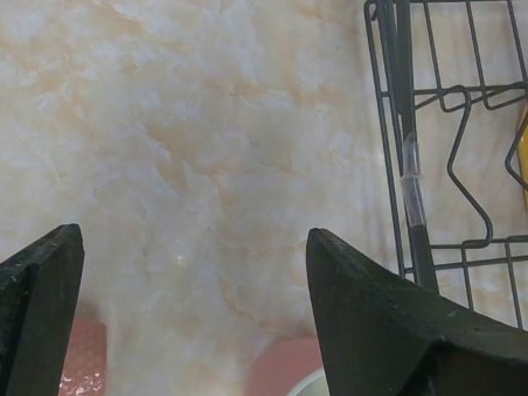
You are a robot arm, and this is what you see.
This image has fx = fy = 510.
Is the dish rack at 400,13 left or right of the gripper, and by how much? Tell me briefly. -> From here, 103 mm to the right.
Is the pink mug at 276,393 left or right of the gripper, and by how much? Tell me briefly. -> From here, 38 mm to the right.
Estimate the distance from the camera to the dish rack. Tell me briefly. -> About 247 mm.
